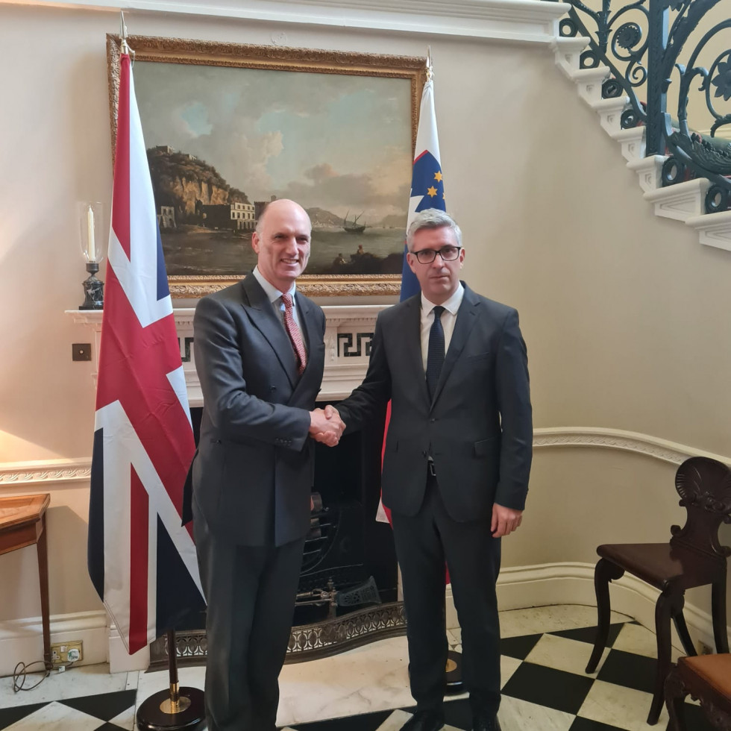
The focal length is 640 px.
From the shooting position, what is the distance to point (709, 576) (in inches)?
92.8

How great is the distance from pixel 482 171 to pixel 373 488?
159 cm

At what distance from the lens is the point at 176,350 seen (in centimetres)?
241

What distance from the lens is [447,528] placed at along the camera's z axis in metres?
2.02

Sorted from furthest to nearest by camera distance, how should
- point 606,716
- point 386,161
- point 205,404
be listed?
point 386,161
point 606,716
point 205,404

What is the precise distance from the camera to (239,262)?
279 cm

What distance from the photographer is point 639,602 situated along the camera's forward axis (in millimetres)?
3027

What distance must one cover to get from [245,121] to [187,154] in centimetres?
29

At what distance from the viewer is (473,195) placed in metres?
3.06

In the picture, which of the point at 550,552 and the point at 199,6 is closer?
the point at 199,6

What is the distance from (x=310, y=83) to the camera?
2.82m

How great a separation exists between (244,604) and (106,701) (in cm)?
105

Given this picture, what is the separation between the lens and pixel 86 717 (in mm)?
2396

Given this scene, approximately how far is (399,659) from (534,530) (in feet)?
3.12

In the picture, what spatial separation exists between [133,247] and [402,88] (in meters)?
1.45

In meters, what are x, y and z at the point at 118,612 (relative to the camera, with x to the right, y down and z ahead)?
(-0.93, 0.93, 2.39)

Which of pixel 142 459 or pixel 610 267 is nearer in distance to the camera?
pixel 142 459

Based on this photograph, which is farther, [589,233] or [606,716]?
[589,233]

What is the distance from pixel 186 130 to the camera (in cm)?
269

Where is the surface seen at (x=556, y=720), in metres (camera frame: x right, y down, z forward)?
(0.70, 1.30, 2.32)

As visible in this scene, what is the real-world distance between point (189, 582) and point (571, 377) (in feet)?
6.65

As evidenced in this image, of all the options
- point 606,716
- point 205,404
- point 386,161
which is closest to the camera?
point 205,404

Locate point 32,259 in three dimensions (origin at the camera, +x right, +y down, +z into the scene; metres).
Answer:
(-1.37, -0.44, 2.62)
